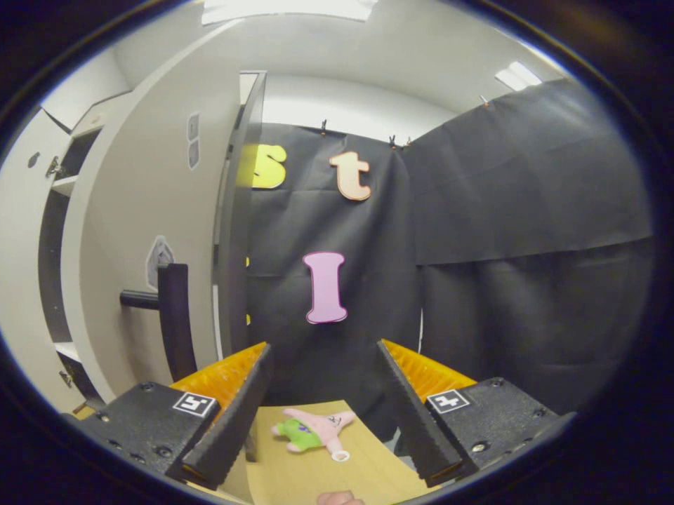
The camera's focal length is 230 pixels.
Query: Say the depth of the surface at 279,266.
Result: 82 cm
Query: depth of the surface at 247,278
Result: 78 cm
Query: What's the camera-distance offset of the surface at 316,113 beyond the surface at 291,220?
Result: 16 cm
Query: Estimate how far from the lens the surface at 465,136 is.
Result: 71 cm
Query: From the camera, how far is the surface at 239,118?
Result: 31 cm
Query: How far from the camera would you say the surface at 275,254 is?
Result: 82 cm
